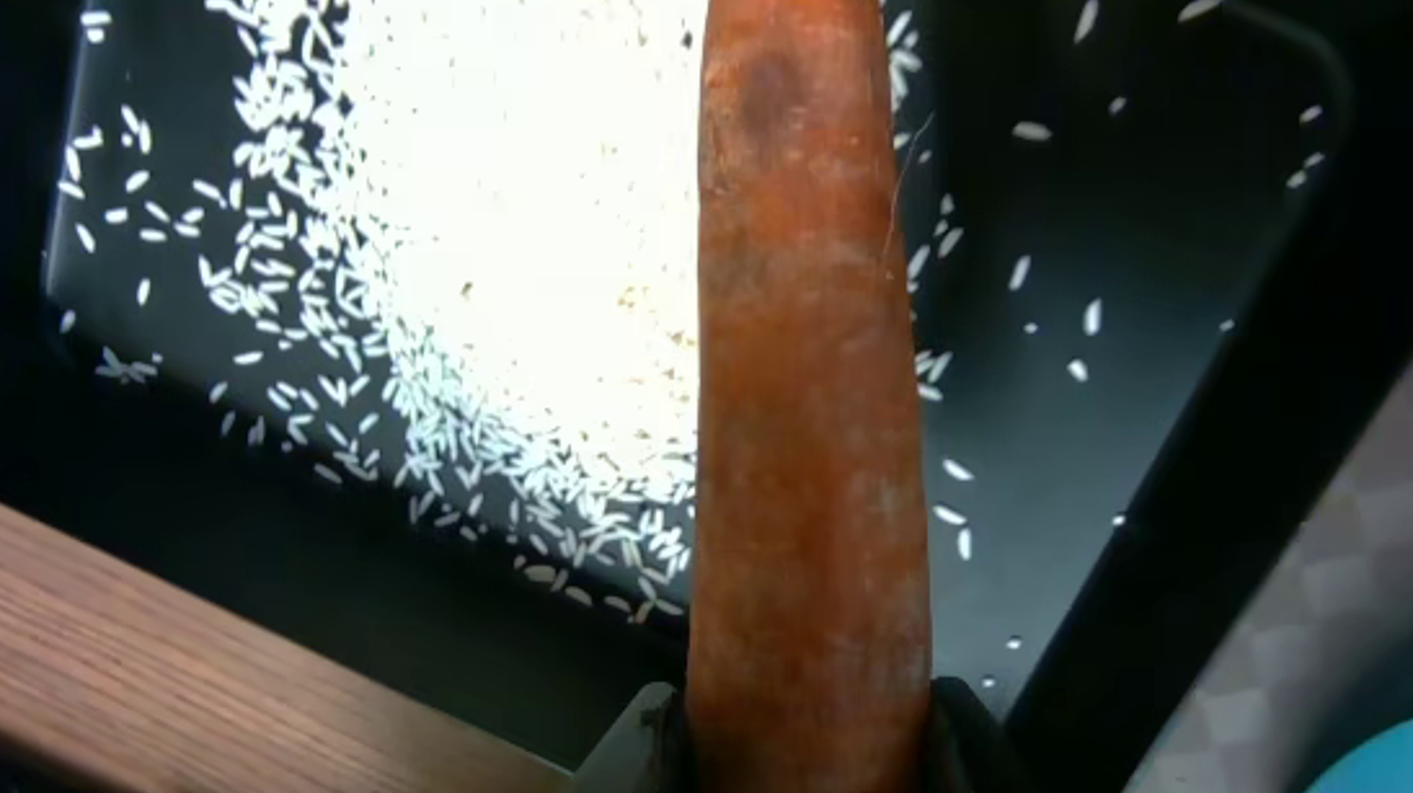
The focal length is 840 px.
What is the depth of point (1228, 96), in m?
0.152
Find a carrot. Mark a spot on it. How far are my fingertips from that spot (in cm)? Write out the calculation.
Where the fingertips would meet: at (780, 726), depth ≈ 9.5 cm
Carrot: at (814, 618), depth ≈ 8.1 cm
Ahead = object depth - fingertip depth = 8.1 - 9.5 = -1.4 cm
Right of the fingertips ≈ 0.3 cm
Down from the fingertips ≈ -1.5 cm
Distance = sqrt(ahead^2 + right^2 + down^2) = sqrt((-1.4)^2 + 0.3^2 + (-1.5)^2) = 2.1 cm
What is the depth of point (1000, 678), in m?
0.185
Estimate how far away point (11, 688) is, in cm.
23.5
